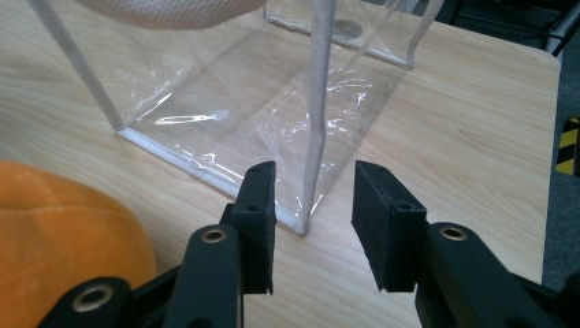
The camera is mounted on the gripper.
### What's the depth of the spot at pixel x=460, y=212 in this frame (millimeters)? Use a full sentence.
The z-distance from the camera to the spot at pixel x=460, y=212 is 239 mm.

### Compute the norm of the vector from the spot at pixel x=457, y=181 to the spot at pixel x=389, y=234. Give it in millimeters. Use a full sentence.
Between the spot at pixel x=457, y=181 and the spot at pixel x=389, y=234, the distance is 219 mm.

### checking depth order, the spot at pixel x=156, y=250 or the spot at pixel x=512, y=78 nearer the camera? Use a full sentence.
Looking at the spot at pixel x=156, y=250 and the spot at pixel x=512, y=78, what sits nearer the lens is the spot at pixel x=156, y=250.

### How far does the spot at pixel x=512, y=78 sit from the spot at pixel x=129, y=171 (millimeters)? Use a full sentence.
The distance from the spot at pixel x=129, y=171 to the spot at pixel x=512, y=78 is 418 mm.

